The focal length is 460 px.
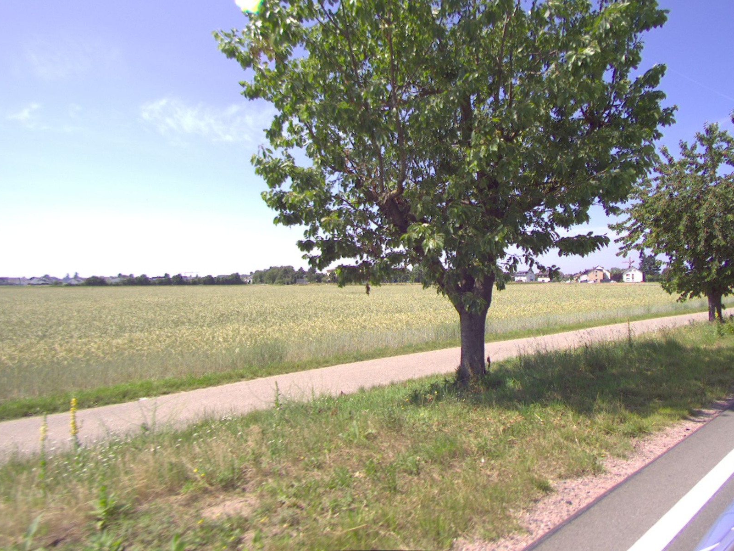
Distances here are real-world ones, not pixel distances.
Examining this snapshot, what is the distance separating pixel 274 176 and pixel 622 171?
486cm

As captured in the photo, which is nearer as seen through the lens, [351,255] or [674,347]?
[351,255]

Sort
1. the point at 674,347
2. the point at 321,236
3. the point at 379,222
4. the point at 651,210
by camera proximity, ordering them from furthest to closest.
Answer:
the point at 651,210 → the point at 674,347 → the point at 379,222 → the point at 321,236

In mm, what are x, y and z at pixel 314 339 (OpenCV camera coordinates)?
(-1501, 1786, 13302)

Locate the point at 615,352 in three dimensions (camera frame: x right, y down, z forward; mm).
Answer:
(4753, 1417, 8535)

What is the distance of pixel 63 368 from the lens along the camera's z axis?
9882mm

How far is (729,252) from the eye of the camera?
50.9 ft

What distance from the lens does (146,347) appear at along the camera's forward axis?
38.4ft

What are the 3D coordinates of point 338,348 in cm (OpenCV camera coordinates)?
(-91, 223, 1454)

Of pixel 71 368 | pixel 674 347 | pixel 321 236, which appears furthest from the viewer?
pixel 71 368

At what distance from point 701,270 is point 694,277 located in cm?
55

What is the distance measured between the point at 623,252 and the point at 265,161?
17.8 metres

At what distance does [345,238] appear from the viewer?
6.53 meters

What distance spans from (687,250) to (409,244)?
15742mm

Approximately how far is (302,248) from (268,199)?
3.02ft

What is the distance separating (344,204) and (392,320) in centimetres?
948

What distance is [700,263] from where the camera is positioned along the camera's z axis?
16.8 meters

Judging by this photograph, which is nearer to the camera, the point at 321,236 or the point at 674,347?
the point at 321,236

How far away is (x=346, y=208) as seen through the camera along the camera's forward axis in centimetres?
785

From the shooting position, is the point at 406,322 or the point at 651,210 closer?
the point at 406,322

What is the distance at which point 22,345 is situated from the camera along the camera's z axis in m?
11.4

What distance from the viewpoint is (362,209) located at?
6814 mm

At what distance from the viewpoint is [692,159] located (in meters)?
16.9
